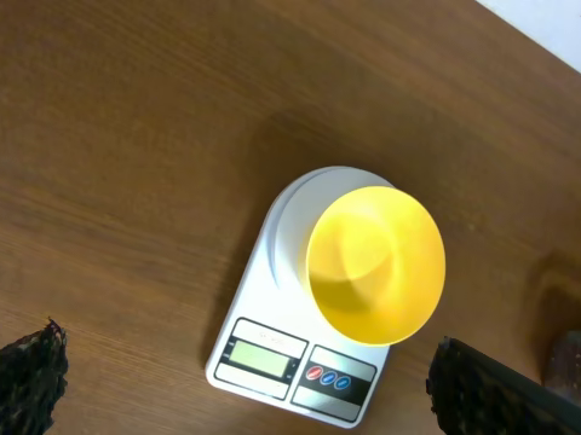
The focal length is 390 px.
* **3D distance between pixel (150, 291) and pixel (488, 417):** 28.4 cm
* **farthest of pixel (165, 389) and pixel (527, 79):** Pixel (527, 79)
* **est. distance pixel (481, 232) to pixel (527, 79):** 20.1 cm
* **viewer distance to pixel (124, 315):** 30.9 cm
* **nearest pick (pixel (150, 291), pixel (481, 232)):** Pixel (150, 291)
